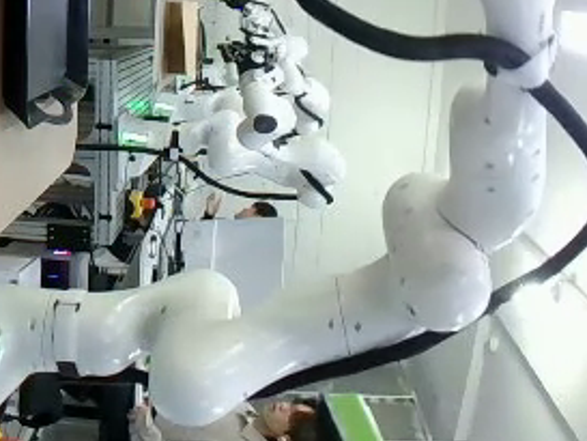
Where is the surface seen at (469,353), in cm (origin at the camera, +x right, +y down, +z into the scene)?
(105.2, 77.9, 449.4)

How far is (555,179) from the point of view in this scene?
3721 mm

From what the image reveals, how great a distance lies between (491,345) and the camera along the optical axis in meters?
4.39

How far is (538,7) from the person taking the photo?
63.0cm

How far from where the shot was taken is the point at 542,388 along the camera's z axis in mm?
3694

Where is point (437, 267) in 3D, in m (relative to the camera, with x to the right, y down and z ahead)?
(0.154, 0.051, 0.823)

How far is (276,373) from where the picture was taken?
3.142 ft

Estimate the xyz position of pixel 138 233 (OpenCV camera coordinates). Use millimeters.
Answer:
(-527, 46, 2638)

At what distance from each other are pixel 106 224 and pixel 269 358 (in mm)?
1624

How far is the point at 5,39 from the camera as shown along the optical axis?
72.8 centimetres

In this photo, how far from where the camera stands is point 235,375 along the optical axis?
0.94 m

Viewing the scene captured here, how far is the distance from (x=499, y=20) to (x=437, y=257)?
0.889 ft

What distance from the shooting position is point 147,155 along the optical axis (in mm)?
2555

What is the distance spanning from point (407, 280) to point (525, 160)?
19.4 centimetres

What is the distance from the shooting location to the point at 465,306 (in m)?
0.83
